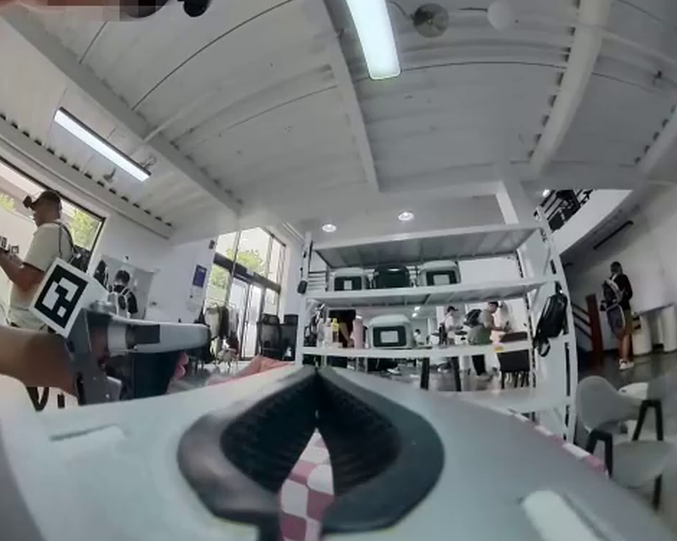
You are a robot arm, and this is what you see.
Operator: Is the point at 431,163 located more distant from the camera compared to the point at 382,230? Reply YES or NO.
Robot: NO.
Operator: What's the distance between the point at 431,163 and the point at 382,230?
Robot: Approximately 5.15 m.
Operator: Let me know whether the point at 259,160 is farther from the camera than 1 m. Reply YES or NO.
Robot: YES.
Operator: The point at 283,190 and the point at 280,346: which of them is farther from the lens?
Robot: I think the point at 280,346.
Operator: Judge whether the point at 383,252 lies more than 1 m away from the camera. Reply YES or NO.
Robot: YES.
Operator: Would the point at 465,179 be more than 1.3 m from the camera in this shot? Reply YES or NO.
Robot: YES.
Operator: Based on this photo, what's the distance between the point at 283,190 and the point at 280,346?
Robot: Best guess: 2.37 m.
